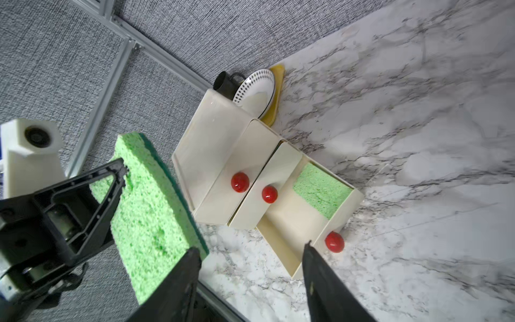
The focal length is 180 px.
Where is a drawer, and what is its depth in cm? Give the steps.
Location: (285, 159)
Endpoints: (241, 228), (293, 147)
Apparent size = √((293 - 241)² + (228 - 147)²) = 96 px
Actual size ≈ 17.8 cm
Distance from the camera = focal length · actual size / apparent size = 180 · 17.8 / 96 = 33.4 cm
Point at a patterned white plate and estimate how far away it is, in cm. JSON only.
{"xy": [254, 94], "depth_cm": 65.5}
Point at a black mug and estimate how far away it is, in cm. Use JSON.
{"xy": [226, 85], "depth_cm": 66.0}
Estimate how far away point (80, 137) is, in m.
0.569
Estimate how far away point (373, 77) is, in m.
0.391
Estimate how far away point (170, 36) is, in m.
0.679
